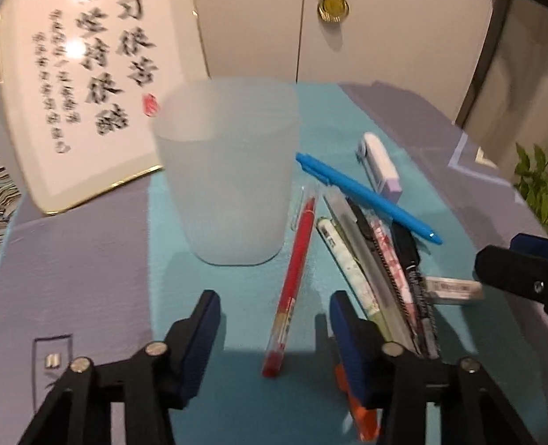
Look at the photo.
I need to know which is nearer the camera, the surface at (464, 59) or the surface at (489, 309).
The surface at (489, 309) is nearer the lens.
Who's farther from the camera here, the surface at (198, 60) or the surface at (75, 341)?
The farther one is the surface at (198, 60).
I'd like to know the distance between the surface at (75, 341) and the surface at (489, 309). In cm, please.
Just about 28.9 cm.
What depth would a depth sensor at the camera report for the surface at (477, 218)? In cm, please.
Looks like 20.5 cm.
am i right that the surface at (395, 222) is further from camera than the surface at (103, 321)
yes
Estimate the true distance between the surface at (395, 222) and the surface at (464, 59). In cm, please.
About 70.4 cm apart.
In three-dimensional space, how far apart are the surface at (103, 321) and the surface at (477, 218)? In cm, please.
31.6 cm
